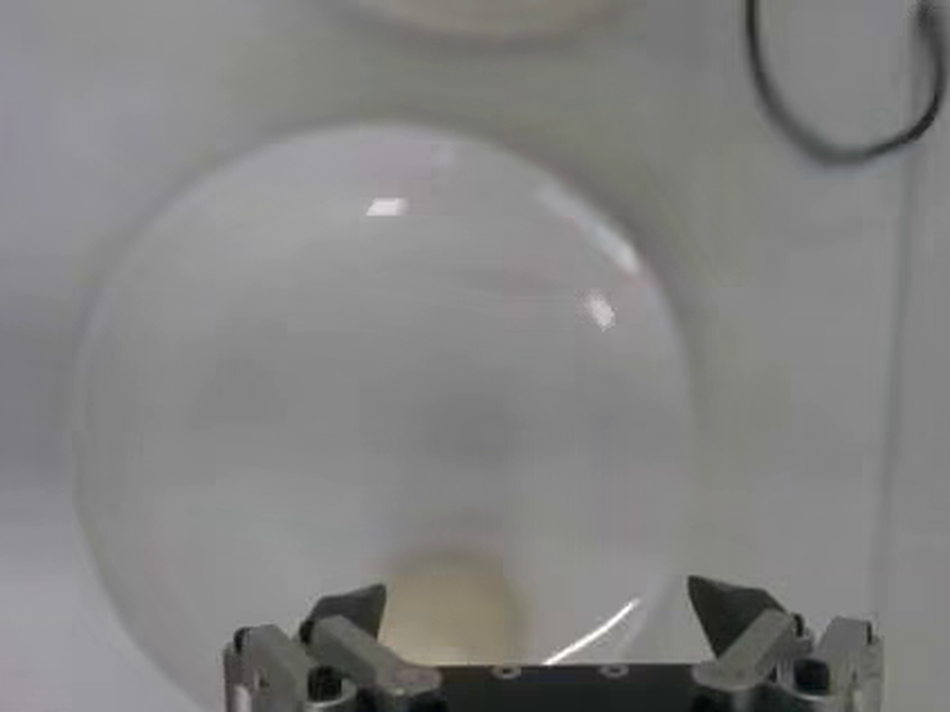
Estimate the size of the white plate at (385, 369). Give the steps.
Physical span ≈ 30.7 cm
Opposite edges: (78, 442), (686, 366)
Span in the image = √((686 − 78)² + (442 − 366)²) = 613 px
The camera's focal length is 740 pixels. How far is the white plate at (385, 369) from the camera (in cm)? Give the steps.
Distance = focal length × physical span / span in the image = 740 × 30.7 / 613 = 37.1 cm
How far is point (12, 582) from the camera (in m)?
0.341
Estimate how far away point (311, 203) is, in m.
0.363
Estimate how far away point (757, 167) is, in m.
0.449
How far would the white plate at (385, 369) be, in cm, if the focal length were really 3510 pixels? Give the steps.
Distance = focal length × physical span / span in the image = 3510 × 30.7 / 613 = 175.8 cm
